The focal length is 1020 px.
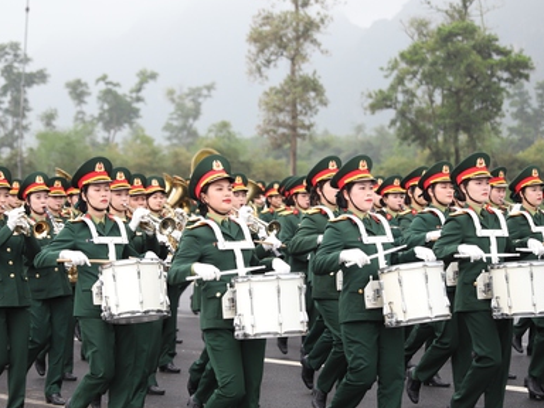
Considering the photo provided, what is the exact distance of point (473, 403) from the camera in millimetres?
8457

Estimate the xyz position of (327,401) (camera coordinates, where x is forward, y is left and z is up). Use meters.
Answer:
(10.48, -0.57, -2.03)

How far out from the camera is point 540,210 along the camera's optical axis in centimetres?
1224

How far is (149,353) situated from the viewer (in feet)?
28.9

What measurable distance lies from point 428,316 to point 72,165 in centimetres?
5828

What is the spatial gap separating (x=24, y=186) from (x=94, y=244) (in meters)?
2.21

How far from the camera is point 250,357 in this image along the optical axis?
7.45 metres

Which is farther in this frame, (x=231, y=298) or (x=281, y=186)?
(x=281, y=186)

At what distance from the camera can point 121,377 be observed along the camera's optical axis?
8298 mm

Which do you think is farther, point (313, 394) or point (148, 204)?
point (148, 204)

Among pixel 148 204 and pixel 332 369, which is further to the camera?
pixel 148 204

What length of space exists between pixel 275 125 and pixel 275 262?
3684cm

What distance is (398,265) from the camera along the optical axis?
741 cm

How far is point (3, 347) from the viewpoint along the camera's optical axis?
9181 millimetres

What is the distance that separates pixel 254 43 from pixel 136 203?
31.0 meters

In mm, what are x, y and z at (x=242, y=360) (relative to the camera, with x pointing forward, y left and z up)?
(7451, 212, -1142)

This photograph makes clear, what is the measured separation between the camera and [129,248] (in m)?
8.85

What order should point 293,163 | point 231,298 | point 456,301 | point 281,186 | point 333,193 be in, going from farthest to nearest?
1. point 293,163
2. point 281,186
3. point 333,193
4. point 456,301
5. point 231,298

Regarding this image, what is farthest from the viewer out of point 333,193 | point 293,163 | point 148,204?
point 293,163

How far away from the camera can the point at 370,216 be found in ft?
26.8

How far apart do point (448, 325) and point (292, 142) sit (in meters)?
34.0

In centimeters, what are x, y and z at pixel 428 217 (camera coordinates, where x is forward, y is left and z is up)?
(1079, -165, -14)

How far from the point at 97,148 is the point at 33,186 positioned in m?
64.4
